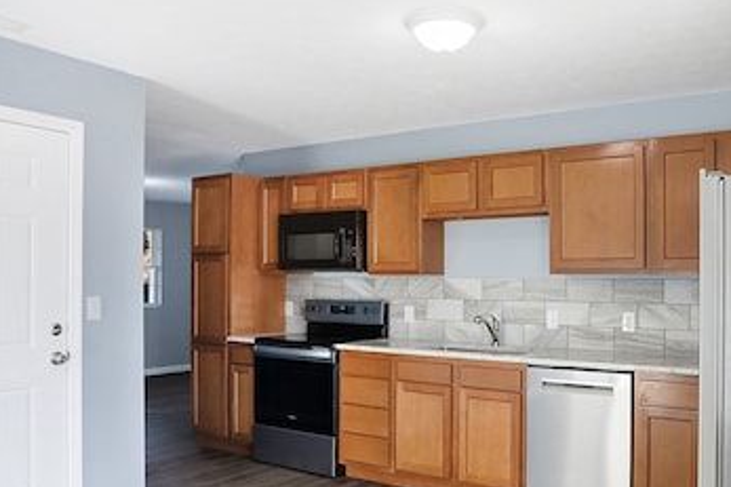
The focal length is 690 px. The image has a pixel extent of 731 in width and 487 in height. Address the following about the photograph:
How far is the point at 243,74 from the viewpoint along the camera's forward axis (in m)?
3.93

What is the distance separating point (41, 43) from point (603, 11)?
8.54 ft

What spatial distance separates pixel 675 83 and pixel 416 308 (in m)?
2.37

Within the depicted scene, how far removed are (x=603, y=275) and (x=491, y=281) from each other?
85 centimetres

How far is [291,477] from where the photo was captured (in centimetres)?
474

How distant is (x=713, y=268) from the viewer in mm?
2223

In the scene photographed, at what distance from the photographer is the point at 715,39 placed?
3089 mm

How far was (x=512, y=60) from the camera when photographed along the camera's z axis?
3.50m

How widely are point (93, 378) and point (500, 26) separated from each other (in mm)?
2704

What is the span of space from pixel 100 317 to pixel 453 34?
92.1 inches

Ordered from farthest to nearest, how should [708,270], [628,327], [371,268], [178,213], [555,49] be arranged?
[178,213], [371,268], [628,327], [555,49], [708,270]

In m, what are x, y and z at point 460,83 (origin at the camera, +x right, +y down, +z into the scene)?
(0.55, -0.91, 3.96)

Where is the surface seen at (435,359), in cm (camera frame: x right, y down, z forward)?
(44, 72, 427)

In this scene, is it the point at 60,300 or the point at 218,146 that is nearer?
the point at 60,300

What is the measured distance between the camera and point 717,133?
364 cm

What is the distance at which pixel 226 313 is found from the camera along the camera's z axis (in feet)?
18.2

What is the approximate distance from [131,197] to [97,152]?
0.96 ft

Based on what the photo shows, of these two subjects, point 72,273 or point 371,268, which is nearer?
point 72,273

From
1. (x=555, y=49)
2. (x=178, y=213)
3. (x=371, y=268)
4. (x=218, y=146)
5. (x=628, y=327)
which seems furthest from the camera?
(x=178, y=213)

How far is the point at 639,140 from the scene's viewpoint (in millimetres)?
3894

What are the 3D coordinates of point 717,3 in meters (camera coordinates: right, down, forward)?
(1.42, -0.96, 2.70)

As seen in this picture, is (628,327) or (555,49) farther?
(628,327)

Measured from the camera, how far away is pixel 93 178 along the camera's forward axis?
12.5ft
